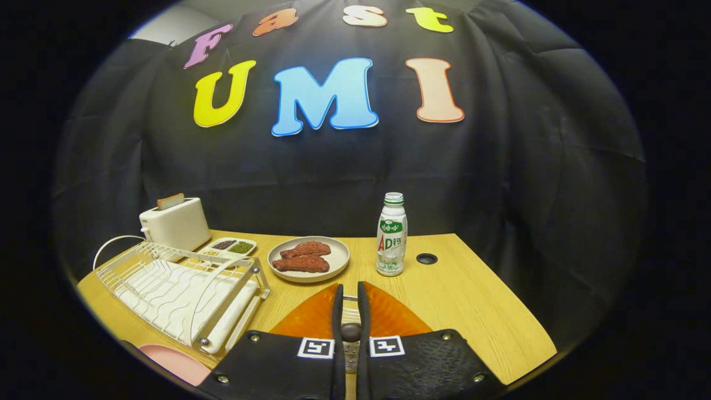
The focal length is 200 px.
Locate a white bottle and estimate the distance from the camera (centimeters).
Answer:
(391,235), 37.1 centimeters

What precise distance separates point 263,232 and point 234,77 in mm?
703

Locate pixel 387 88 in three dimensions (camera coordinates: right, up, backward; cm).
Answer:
(9.9, 39.8, -54.3)

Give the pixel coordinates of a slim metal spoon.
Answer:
(350, 332)

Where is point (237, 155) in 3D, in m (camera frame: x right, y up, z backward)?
(-0.405, 0.176, -0.608)

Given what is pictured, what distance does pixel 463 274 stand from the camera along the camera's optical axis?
0.377 metres

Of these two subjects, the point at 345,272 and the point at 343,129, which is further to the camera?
the point at 343,129

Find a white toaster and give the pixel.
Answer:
(175, 223)

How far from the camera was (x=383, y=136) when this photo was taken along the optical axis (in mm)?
575

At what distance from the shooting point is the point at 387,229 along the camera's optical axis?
0.372 m

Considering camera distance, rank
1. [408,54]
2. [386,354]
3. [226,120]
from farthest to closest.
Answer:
1. [226,120]
2. [408,54]
3. [386,354]

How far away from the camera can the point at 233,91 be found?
22.01 inches

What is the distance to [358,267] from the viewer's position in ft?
1.471

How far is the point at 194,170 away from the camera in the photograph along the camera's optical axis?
61.6 centimetres

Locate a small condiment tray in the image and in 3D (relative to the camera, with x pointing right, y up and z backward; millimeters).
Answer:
(228, 246), at (-371, -155, -501)

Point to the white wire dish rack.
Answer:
[184,289]

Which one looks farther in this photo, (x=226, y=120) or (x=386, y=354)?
(x=226, y=120)

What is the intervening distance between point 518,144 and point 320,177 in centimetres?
69.1

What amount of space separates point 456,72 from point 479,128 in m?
0.247

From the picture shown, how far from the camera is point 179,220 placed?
1.368ft

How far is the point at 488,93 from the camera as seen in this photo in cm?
52.0

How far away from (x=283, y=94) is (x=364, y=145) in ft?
1.132

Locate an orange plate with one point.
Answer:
(384,317)
